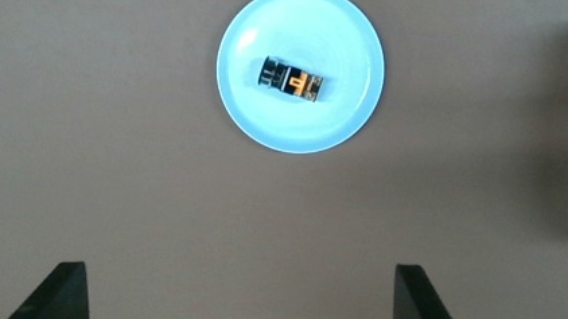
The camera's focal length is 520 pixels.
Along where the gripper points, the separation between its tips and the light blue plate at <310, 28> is four hundred thirty-three millimetres.
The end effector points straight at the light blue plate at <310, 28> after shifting fifty-one millimetres to the right and one hundred millimetres up.
